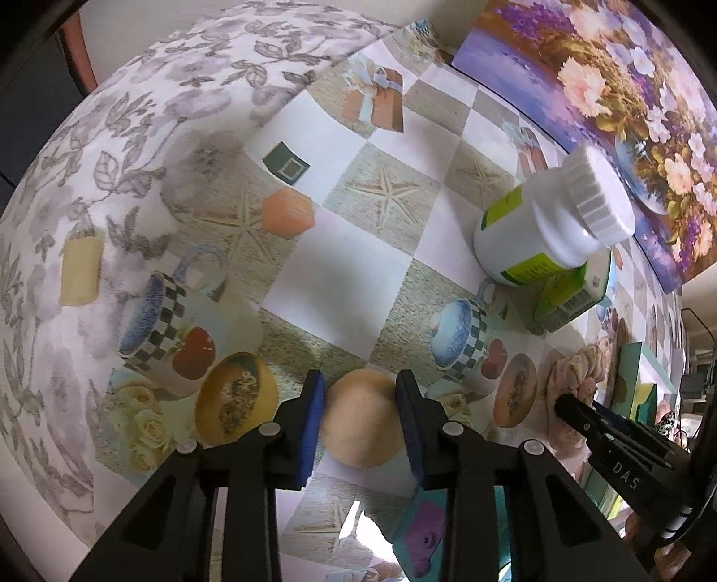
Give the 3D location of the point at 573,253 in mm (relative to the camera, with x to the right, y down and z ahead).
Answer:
(112, -28, 108)

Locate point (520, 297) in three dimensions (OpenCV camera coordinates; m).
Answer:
(0.120, -0.007, 0.177)

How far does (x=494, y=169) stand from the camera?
7.76 inches

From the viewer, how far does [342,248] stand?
0.495ft

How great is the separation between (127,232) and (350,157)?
0.510ft

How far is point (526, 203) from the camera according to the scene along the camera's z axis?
0.12 meters

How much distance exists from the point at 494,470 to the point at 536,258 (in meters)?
0.12

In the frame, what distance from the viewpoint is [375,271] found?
0.15 meters

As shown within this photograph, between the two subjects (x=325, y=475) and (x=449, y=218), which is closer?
(x=325, y=475)

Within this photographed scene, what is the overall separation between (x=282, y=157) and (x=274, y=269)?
7.0cm

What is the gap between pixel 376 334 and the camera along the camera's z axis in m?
0.15

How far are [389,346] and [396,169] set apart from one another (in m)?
0.12

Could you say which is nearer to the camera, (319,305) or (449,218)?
(319,305)

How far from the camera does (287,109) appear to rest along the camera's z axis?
0.445 ft

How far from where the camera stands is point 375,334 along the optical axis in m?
0.15

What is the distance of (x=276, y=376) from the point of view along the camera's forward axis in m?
0.13

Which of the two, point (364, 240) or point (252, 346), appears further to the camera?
point (364, 240)
